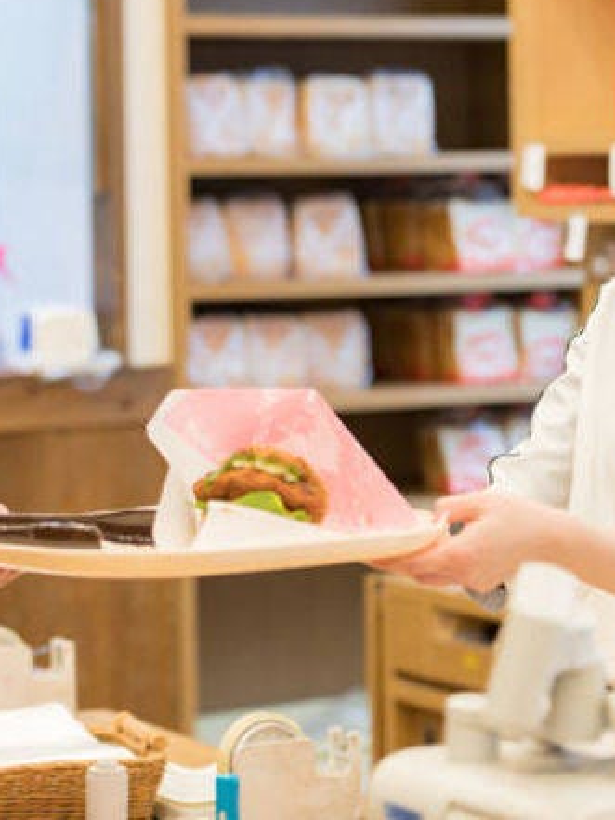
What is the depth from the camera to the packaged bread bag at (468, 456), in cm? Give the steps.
Edges: (418, 447), (507, 447)
Physical size across the view ≈ 21.7 cm
Size in the image = 507 - 418 = 89 px
Focal length ≈ 2290 px
Distance = focal length · physical size / size in the image = 2290 · 21.7 / 89 = 558.3 cm
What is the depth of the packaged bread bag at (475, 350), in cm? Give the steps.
Edges: (481, 307), (480, 384)
Physical size across the view ≈ 18.9 cm
Size in the image = √((481 - 480)² + (384 - 307)²) = 77 px
Distance = focal length · physical size / size in the image = 2290 · 18.9 / 77 = 562.1 cm
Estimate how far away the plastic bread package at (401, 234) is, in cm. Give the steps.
Edges: (401, 198), (401, 269)
Physical size across the view ≈ 17.5 cm
Size in the image = 269 - 198 = 71 px
Distance = focal length · physical size / size in the image = 2290 · 17.5 / 71 = 564.4 cm
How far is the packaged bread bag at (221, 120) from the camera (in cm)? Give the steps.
Edges: (219, 72), (219, 157)
Physical size across the view ≈ 19.6 cm
Size in the image = 157 - 72 = 85 px
Distance = focal length · physical size / size in the image = 2290 · 19.6 / 85 = 528.0 cm
